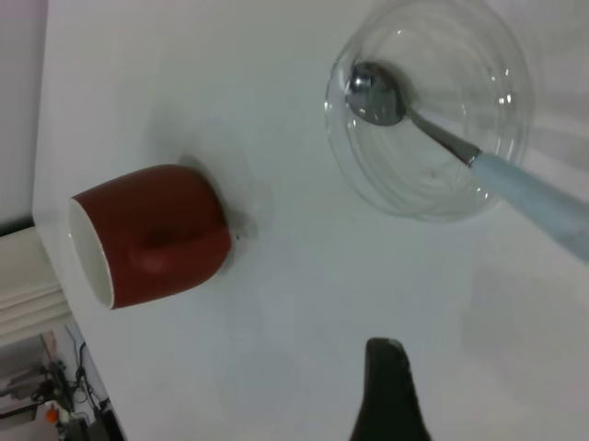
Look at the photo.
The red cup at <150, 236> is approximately 4.4 inches in width.
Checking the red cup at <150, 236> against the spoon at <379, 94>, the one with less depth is the spoon.
